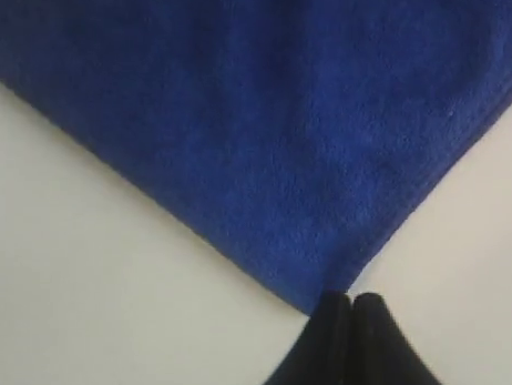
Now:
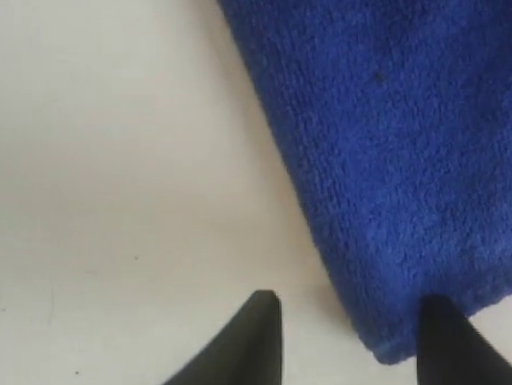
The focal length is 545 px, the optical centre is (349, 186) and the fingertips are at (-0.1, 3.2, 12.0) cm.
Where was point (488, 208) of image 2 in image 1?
[338, 198]
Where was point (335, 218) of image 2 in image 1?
[245, 251]
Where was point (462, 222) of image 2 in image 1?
[328, 214]
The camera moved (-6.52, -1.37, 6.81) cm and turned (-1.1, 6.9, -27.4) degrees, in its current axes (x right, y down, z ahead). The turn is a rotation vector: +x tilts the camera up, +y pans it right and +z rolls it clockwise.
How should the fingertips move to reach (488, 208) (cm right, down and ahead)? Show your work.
Same point in image 1: (338, 198)
Lens distortion: small
With the camera's turn undone = (338, 198) rotated by (1.1, -6.9, 27.4) degrees = (272, 166)
Parallax in x = 272 - 488 = -216 px
Pixels from centre = 272 - 349 = -77 px
Depth = (focal length * move right - pixels from centre * move ahead) / parallax = (545 * (-6.52) - (-77) * 6.81) / (-216) = (-3553.4 - (-524.37)) / (-216) = -3029.03 / (-216) = 14.0 cm
Right of the camera = (x - centre x) * depth / focal length = (488 - 349) * 14.0 / 545 = 3.6 cm
Down from the camera = (y - centre y) * depth / focal length = (208 - 186) * 14.0 / 545 = 0.6 cm
Offset = (right, down, depth) - fingertips = (3.6, 0.6, 14.0) - (-0.1, 3.2, 12.0) = (3.7, -2.6, 2.0) cm
Would closing now pinch that exact spot? no
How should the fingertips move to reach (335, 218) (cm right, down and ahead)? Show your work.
Same point in image 1: (245, 251)
Lens distortion: small
With the camera's turn undone = (245, 251) rotated by (1.1, -6.9, 27.4) degrees = (161, 170)
Parallax in x = 161 - 335 = -174 px
Pixels from centre = 161 - 349 = -188 px
Depth = (focal length * move right - pixels from centre * move ahead) / parallax = (545 * (-6.52) - (-188) * 6.81) / (-174) = (-3553.4 - (-1280.28)) / (-174) = -2273.12 / (-174) = 13.1 cm
Right of the camera = (x - centre x) * depth / focal length = (335 - 349) * 13.1 / 545 = -0.3 cm
Down from the camera = (y - centre y) * depth / focal length = (218 - 186) * 13.1 / 545 = 0.8 cm
Offset = (right, down, depth) - fingertips = (-0.3, 0.8, 13.1) - (-0.1, 3.2, 12.0) = (-0.2, -2.4, 1.1) cm
Would closing now pinch that exact spot? no
